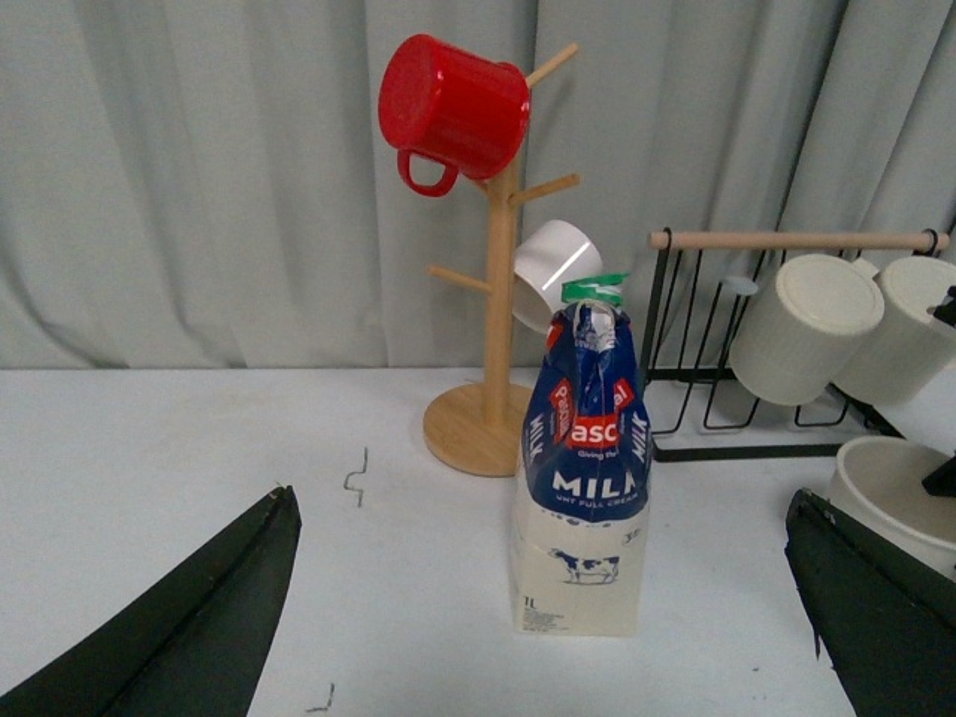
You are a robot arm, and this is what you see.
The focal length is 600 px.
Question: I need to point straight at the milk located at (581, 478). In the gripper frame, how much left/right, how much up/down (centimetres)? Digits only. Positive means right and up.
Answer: [4.0, -11.6]

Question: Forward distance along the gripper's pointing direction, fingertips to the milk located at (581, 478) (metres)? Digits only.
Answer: 0.139

